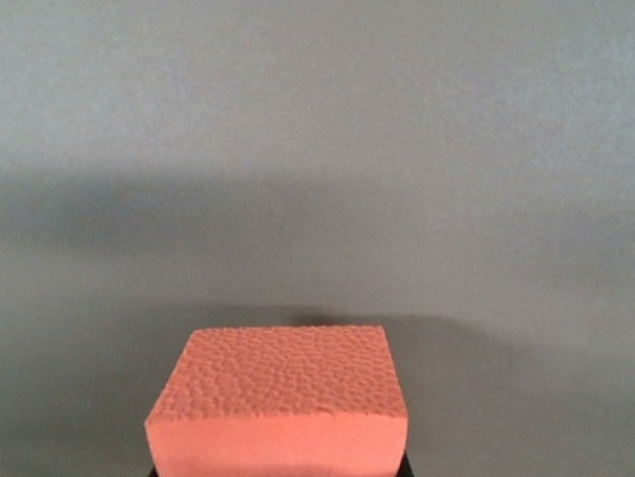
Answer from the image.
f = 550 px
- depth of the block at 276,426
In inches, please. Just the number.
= 4.7
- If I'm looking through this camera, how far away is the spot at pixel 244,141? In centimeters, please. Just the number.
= 21.0
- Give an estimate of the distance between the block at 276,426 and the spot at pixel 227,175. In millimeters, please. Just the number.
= 116
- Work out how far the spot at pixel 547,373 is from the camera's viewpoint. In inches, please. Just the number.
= 8.1
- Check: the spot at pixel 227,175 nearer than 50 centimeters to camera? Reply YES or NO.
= YES
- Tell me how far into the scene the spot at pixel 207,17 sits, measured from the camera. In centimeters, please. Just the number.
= 20.5
